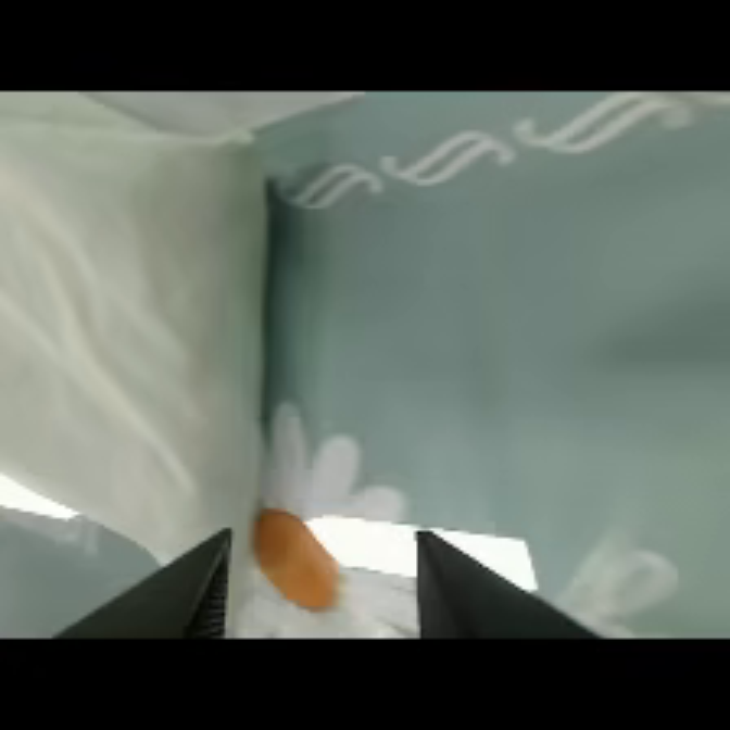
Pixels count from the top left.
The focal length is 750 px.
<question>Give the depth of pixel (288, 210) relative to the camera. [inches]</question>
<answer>Its depth is about 8.2 inches.</answer>
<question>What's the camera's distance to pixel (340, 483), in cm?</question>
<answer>Close to 23.6 centimeters.</answer>
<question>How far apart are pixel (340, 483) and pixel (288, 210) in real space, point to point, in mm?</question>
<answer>Roughly 85 millimeters in a straight line.</answer>
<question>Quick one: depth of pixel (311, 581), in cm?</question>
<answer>Approximately 25.9 centimeters.</answer>
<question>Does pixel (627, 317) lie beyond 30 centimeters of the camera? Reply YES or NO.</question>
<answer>NO</answer>
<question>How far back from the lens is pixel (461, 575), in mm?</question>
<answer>Maybe 162 millimeters.</answer>
